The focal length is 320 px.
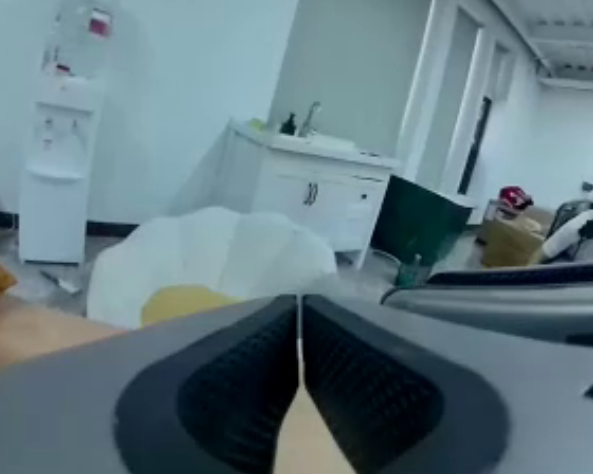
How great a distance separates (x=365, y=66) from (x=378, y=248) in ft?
4.688

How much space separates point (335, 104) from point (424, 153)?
136.2cm

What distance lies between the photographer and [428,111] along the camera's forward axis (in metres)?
2.652

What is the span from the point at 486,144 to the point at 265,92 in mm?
3331

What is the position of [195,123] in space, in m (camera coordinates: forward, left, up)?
(1.639, 0.563, 0.605)

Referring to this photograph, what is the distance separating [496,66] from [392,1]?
7.358 feet

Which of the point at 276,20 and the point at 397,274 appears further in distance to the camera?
the point at 397,274

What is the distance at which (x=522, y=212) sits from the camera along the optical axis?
2.793m

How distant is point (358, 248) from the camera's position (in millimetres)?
2137

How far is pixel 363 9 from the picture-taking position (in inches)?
76.02

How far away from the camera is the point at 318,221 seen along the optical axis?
1.816 metres

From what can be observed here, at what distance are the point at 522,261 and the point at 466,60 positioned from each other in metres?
2.175

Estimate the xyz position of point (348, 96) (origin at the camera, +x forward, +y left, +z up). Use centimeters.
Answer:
(221.3, -39.7, 104.0)

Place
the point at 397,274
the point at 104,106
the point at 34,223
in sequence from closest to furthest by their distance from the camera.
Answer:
the point at 34,223
the point at 104,106
the point at 397,274

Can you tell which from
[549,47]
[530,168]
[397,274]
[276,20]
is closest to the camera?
[276,20]

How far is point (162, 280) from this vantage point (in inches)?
44.73

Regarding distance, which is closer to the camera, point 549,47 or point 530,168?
point 549,47

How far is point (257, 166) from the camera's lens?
1505mm

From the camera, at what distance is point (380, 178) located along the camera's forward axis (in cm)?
195.3

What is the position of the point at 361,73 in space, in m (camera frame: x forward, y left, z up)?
(2.183, -0.504, 1.229)

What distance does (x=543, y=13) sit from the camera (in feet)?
8.244

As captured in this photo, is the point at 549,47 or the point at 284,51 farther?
the point at 549,47

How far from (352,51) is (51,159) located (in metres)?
2.029
